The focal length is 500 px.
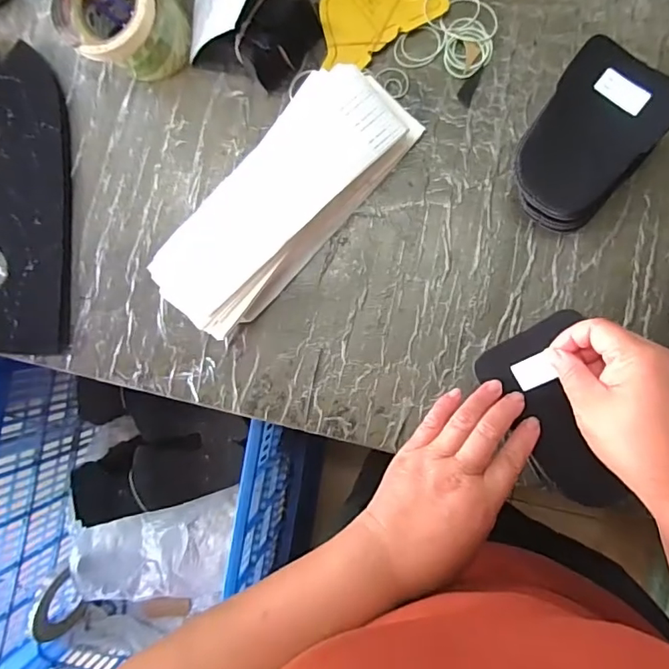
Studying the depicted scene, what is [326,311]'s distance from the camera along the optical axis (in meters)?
0.494

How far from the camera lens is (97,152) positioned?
1.744 ft

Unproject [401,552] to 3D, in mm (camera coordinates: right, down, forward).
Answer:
(46, 143, 346)

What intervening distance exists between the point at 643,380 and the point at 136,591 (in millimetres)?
933

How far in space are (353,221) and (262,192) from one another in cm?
9.2

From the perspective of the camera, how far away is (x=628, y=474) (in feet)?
0.993

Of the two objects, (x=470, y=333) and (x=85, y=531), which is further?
(x=85, y=531)

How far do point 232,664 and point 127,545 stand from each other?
0.760 metres

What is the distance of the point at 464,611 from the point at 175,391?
1.134 ft

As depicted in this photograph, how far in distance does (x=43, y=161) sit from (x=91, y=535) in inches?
28.01

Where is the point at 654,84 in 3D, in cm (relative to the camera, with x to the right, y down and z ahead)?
(25.6, -20.0, 36.0)

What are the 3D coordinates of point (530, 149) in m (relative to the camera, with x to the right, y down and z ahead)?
(0.159, -0.150, 0.377)

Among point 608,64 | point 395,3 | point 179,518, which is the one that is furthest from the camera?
point 179,518

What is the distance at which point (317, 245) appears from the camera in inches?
19.36

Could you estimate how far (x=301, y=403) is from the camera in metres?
0.497

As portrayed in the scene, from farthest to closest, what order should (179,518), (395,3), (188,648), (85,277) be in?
(179,518) → (85,277) → (395,3) → (188,648)

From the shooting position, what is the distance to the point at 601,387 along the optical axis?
0.315m

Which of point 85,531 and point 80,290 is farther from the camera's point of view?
point 85,531

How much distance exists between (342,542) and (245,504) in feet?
1.231

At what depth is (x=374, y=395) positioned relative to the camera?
19.10 inches

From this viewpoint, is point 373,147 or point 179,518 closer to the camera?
point 373,147

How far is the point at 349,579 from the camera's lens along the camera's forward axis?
346mm

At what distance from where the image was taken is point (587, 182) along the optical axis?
38.0 cm
